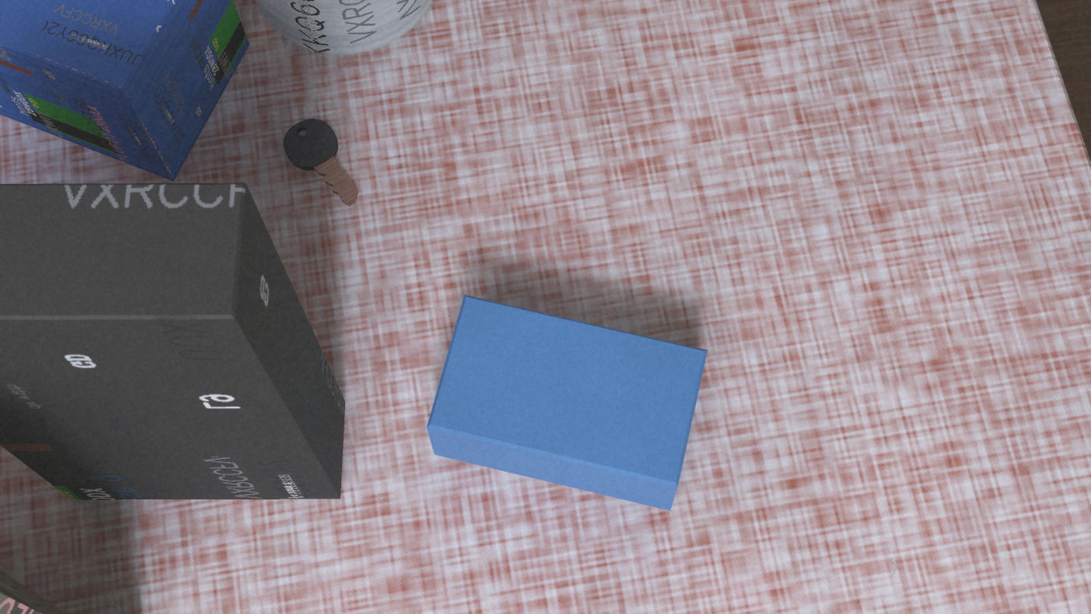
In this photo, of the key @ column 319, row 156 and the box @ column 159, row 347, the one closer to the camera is the box.
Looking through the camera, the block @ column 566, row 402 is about 49.9 centimeters away.
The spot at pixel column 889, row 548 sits 51.8 centimeters from the camera.
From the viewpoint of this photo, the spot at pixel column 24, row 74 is 52.8 centimeters away.
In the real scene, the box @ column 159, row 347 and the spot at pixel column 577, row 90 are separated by 25.6 centimeters, point to point.
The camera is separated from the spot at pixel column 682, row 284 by 55.4 centimeters.
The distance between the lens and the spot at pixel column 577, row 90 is 58.4 centimeters.
